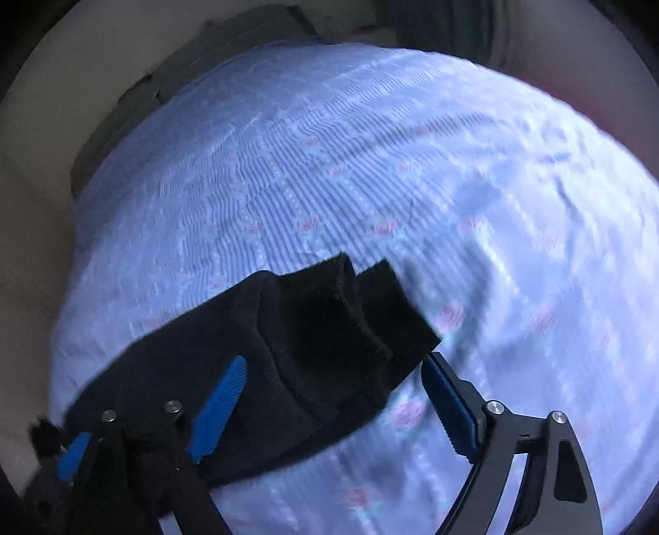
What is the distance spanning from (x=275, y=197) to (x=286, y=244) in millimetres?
69

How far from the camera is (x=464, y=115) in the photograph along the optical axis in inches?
8.90

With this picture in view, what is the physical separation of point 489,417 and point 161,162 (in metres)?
0.795

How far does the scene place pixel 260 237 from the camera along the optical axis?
9.12 inches

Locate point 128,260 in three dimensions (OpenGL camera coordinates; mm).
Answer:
(-346, 38, -332)

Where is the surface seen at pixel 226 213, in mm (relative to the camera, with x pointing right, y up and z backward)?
(-122, 81, -271)

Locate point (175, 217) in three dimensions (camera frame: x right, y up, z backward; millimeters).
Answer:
(-234, 98, -321)

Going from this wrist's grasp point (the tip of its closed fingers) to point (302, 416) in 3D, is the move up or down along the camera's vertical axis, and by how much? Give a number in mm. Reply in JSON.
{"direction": "down", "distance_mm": 41}

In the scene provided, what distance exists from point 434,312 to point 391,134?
20.4 centimetres

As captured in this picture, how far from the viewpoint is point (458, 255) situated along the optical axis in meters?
0.160

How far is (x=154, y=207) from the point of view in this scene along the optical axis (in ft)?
1.242

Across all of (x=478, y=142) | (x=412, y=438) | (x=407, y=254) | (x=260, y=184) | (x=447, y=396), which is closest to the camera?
(x=447, y=396)

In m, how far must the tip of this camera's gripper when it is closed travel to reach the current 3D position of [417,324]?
0.056

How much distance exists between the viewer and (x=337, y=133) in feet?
0.899

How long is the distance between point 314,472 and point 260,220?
0.224 metres

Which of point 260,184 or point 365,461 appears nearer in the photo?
point 365,461

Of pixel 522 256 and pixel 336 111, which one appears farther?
pixel 336 111

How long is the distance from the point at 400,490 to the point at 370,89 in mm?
485

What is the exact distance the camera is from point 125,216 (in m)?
0.459

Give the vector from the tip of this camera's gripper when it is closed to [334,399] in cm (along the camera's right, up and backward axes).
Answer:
(0.1, -3.0, -0.4)

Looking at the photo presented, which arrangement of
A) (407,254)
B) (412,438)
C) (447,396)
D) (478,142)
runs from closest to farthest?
1. (447,396)
2. (412,438)
3. (407,254)
4. (478,142)

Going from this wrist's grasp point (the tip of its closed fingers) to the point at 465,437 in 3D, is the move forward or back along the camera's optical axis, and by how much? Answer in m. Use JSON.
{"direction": "back", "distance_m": 0.066}

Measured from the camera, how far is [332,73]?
1.371 feet

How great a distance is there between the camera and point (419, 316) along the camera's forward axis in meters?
0.150

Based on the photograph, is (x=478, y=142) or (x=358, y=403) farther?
(x=478, y=142)

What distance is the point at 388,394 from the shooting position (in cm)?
13.7

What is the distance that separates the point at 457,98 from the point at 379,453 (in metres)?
0.401
